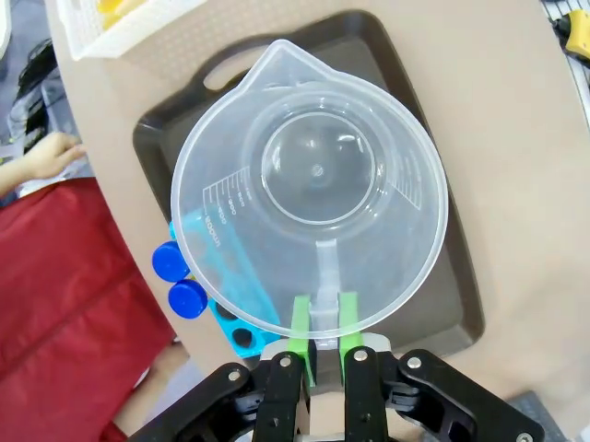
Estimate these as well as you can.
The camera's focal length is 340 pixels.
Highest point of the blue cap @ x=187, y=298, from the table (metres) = 0.118
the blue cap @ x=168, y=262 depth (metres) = 0.263
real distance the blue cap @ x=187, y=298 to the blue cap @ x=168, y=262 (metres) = 0.035
